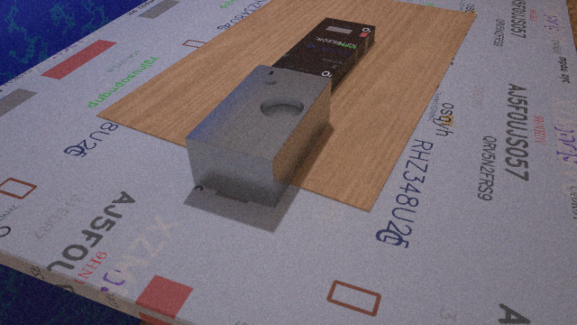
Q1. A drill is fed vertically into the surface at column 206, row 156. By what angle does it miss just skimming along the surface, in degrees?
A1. 0

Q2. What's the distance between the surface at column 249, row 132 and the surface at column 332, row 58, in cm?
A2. 25.2

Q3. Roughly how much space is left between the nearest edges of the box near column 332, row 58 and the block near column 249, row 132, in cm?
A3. 4.1

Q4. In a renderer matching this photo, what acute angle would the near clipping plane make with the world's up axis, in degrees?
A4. 40

